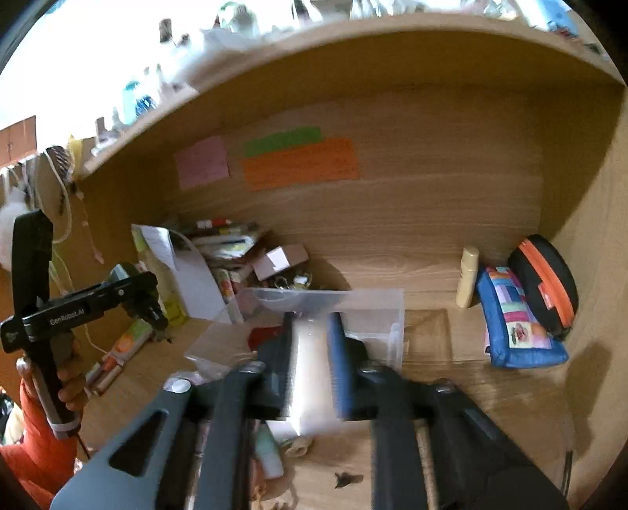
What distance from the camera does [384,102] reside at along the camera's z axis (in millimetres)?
286

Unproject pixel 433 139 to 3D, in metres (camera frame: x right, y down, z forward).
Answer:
(0.179, -0.178, 0.288)

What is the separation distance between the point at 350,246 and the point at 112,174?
0.524 meters

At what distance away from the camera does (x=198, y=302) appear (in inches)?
17.35

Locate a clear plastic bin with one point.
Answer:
[365,310]

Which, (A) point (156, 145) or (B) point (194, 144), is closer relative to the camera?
(A) point (156, 145)

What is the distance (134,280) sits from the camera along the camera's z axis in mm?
171

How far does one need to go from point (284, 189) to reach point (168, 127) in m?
0.225

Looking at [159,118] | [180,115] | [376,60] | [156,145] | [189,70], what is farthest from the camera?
[156,145]

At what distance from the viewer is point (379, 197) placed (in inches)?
14.25

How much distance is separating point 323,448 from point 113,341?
0.466 metres

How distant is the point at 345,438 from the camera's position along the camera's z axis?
212 millimetres

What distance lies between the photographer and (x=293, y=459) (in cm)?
19.6

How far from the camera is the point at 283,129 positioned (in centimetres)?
35.5

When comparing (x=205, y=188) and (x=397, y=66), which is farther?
(x=205, y=188)

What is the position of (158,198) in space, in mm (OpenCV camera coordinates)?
(-376, -156, 505)

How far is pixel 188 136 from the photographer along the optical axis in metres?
0.346

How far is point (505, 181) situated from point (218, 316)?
1.591 ft
